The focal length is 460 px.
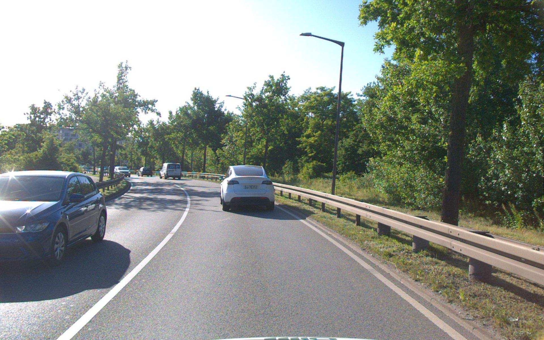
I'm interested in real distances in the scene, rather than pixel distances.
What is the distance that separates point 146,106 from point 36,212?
33324 millimetres

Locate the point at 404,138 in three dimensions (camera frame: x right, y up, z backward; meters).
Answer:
(5.03, 1.06, -18.03)

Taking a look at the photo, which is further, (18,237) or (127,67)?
(127,67)

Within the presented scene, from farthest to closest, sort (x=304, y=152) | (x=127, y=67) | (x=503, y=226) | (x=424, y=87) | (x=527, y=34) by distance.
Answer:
1. (x=304, y=152)
2. (x=127, y=67)
3. (x=503, y=226)
4. (x=424, y=87)
5. (x=527, y=34)

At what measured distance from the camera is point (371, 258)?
306 inches

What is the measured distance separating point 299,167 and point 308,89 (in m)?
11.8

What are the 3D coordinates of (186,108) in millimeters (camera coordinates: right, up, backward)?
(-12898, 8043, -65318)

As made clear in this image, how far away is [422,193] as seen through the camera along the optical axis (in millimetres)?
18455

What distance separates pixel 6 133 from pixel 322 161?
3826 cm

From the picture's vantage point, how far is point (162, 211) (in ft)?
52.9

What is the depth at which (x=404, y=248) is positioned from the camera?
7.99 m

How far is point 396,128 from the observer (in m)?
19.8

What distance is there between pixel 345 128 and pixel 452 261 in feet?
157

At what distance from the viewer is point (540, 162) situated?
13813mm

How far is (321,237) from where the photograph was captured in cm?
1023

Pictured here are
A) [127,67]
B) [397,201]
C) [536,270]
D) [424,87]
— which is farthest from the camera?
[127,67]

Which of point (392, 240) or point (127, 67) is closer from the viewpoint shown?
point (392, 240)

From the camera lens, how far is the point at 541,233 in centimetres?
1265

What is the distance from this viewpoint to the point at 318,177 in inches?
1755

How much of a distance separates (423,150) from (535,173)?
4.72 meters

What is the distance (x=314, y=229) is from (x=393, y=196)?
10.7 metres

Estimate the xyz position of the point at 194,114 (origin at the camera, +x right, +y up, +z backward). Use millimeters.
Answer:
(-9281, 5668, -51974)

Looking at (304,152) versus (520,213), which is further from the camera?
(304,152)
